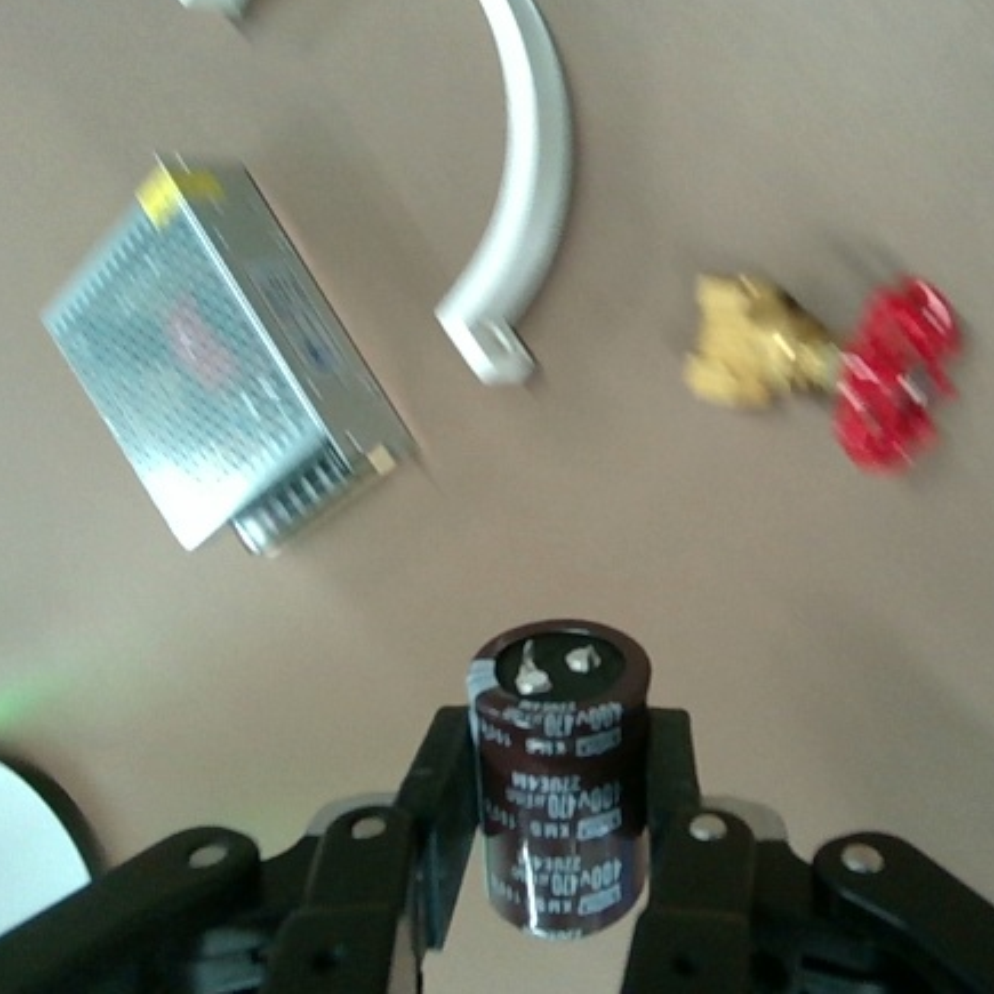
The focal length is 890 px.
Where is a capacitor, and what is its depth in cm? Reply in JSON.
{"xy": [558, 755], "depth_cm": 13.7}
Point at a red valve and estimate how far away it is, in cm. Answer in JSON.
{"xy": [892, 371], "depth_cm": 22.8}
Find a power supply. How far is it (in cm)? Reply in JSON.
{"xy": [220, 375], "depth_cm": 32.7}
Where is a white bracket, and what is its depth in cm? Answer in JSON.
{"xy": [538, 149], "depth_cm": 26.9}
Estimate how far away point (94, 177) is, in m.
0.375
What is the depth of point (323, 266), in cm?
33.9
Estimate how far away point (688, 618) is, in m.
0.314
